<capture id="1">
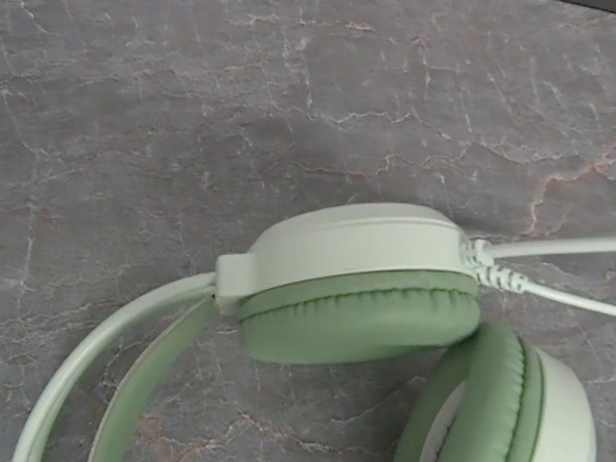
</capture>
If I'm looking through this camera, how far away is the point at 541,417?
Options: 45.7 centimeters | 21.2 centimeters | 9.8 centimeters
21.2 centimeters
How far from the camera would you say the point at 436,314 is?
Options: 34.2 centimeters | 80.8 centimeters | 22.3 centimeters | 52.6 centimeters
22.3 centimeters
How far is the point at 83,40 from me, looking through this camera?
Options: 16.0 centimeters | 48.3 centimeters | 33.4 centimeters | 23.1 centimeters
33.4 centimeters
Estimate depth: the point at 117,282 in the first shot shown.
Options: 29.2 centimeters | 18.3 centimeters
29.2 centimeters
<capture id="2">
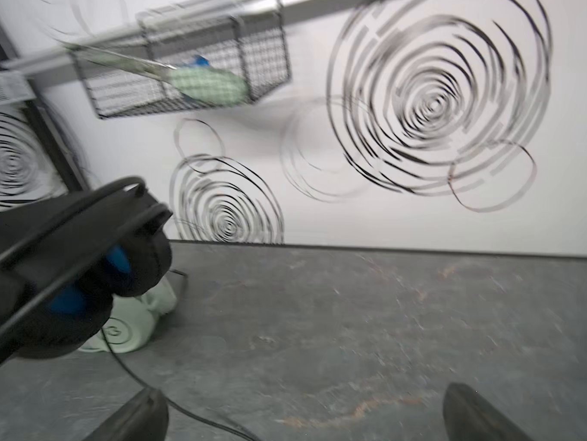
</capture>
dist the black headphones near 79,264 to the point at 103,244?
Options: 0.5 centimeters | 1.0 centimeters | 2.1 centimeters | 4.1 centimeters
2.1 centimeters
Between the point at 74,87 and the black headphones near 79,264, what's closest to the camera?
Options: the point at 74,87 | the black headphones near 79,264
the black headphones near 79,264
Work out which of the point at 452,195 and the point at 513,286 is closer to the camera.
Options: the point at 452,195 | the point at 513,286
the point at 513,286
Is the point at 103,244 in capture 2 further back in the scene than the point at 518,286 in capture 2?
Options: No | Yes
No
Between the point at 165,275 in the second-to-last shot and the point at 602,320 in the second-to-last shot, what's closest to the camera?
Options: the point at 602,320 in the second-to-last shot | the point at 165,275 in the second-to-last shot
the point at 165,275 in the second-to-last shot
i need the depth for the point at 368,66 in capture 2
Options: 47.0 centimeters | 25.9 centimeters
47.0 centimeters
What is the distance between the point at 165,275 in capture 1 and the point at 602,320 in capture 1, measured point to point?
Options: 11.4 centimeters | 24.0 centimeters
24.0 centimeters
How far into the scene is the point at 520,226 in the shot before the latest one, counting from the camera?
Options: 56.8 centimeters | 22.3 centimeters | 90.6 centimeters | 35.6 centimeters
35.6 centimeters
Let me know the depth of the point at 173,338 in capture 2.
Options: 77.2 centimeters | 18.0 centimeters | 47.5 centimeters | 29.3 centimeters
47.5 centimeters
